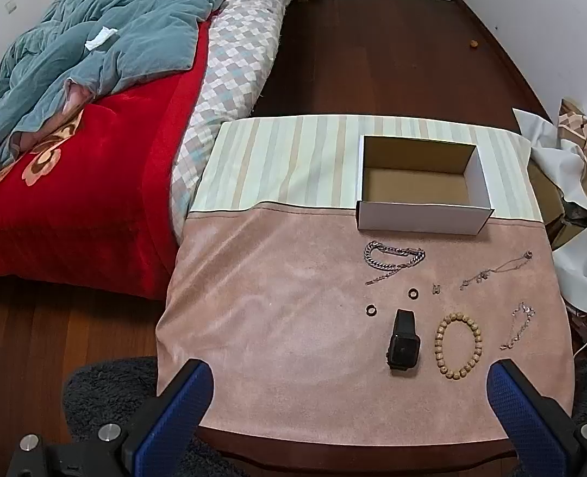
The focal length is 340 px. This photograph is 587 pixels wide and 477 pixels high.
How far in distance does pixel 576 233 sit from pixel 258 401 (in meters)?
0.900

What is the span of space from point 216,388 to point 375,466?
0.719ft

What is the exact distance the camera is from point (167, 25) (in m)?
0.677

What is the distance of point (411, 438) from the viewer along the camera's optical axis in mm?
323

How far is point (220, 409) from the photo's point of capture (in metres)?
0.374

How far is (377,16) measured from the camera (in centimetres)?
169.1

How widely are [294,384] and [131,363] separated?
0.247 metres

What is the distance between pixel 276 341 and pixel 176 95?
521 mm

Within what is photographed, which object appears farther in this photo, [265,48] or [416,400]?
[265,48]

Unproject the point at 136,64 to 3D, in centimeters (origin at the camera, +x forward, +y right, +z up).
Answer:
(65.7, -38.8, 41.3)

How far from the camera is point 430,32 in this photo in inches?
61.19

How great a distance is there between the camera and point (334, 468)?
12.74 inches

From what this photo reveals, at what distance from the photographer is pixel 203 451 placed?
330mm

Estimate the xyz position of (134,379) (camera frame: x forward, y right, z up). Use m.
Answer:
(0.397, -0.229, -0.187)

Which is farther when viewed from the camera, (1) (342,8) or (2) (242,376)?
(1) (342,8)

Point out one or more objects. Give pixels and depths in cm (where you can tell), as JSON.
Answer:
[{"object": "empty white cardboard box", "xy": [422, 217], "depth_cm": 41.9}, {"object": "wooden bead bracelet", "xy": [459, 346]}, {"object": "black watch", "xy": [403, 347], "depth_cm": 33.5}, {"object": "silver chain bracelet", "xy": [392, 256]}]

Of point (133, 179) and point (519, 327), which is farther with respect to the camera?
point (133, 179)

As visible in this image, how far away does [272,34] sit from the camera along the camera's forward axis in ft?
2.722
